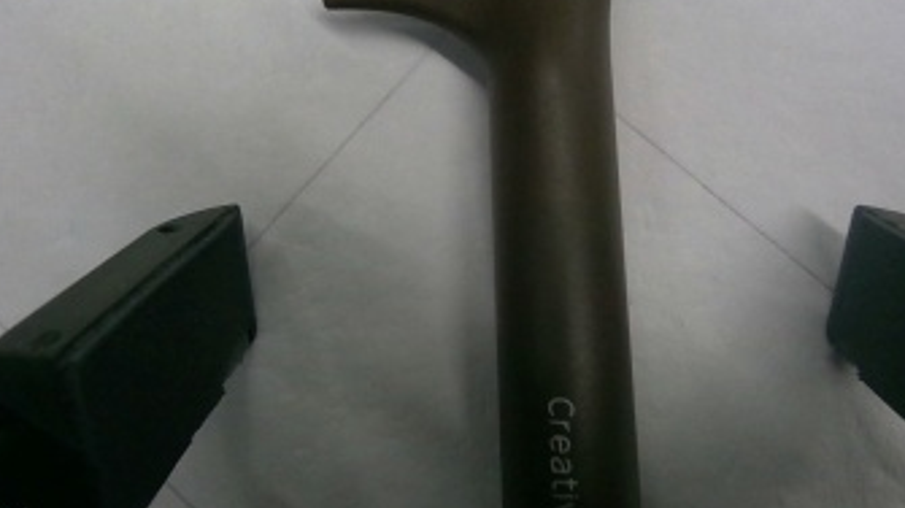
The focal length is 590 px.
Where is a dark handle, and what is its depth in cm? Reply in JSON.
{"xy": [563, 322], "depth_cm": 7.7}
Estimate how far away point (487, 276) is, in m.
0.096
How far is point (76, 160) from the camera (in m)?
0.099
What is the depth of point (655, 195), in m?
0.097
